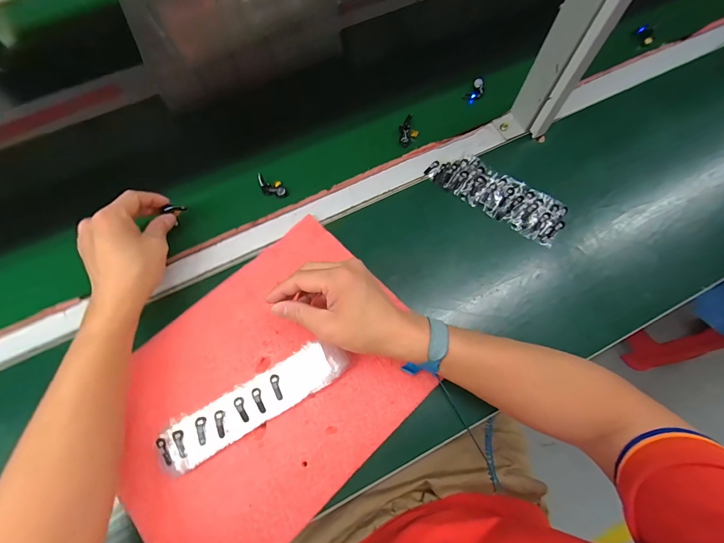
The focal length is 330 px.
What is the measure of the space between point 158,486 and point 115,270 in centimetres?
22.4

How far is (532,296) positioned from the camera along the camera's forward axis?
0.407 metres

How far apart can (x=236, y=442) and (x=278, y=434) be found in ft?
0.147

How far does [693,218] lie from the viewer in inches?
19.70

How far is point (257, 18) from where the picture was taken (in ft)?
1.545

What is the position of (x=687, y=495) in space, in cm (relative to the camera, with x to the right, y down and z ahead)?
(22.4, 15.4, 22.8)

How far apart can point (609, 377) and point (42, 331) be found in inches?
24.80

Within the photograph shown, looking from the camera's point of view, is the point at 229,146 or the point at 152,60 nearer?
the point at 152,60

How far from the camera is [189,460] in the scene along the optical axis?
32.5 cm

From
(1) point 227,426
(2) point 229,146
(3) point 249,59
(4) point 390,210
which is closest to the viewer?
(1) point 227,426

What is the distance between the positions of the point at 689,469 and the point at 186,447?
421 mm

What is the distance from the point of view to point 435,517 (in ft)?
1.347

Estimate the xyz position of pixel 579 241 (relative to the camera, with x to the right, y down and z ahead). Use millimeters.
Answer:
(279, -38, 423)

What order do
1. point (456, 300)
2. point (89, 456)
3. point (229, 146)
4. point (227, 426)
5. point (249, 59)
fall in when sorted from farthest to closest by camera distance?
point (229, 146), point (249, 59), point (456, 300), point (227, 426), point (89, 456)

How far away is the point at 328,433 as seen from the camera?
1.152 feet

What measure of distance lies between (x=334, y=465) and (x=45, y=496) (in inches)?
9.16

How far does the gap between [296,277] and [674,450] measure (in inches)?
13.24

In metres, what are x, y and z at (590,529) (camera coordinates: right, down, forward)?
(0.317, 0.358, 0.459)

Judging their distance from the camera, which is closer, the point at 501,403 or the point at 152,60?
the point at 501,403

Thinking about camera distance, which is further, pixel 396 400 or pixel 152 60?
pixel 152 60

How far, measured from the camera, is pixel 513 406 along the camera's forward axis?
0.327 metres

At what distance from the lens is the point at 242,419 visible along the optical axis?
0.341 meters

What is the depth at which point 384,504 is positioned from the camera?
1.544 ft
